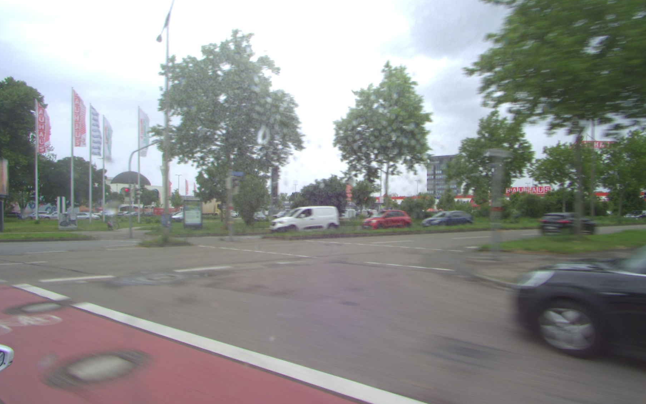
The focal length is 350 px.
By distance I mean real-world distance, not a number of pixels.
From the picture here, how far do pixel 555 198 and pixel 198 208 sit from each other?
58081 millimetres

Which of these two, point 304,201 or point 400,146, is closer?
point 400,146

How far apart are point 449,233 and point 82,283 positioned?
20372mm

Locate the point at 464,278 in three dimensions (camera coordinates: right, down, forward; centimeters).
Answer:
(343, 179, 846)

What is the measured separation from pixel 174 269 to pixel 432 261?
7872 millimetres

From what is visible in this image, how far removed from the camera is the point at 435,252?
45.3 feet

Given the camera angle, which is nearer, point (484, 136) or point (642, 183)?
point (484, 136)

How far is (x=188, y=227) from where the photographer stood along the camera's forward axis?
26.7 meters

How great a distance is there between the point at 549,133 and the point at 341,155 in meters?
19.1

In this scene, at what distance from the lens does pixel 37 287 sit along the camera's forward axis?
7.12 m

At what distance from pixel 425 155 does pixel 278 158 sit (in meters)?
14.6

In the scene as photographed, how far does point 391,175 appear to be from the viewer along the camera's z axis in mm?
33114

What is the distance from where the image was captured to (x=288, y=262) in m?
11.0

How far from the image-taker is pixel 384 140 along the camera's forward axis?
29.4 m

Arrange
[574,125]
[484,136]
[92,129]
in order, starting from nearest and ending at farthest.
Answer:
[574,125], [92,129], [484,136]

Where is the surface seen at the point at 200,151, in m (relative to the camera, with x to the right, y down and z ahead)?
(-9.92, -3.90, 28.58)

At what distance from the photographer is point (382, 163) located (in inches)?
1325

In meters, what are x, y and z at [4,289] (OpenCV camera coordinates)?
(-6.30, 1.66, 6.88)

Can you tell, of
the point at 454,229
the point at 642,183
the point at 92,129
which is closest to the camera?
the point at 454,229

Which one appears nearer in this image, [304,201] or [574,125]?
[574,125]

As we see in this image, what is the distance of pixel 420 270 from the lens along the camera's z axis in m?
9.71

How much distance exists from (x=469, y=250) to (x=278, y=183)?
54.0 ft

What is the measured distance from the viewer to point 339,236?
19.4 m
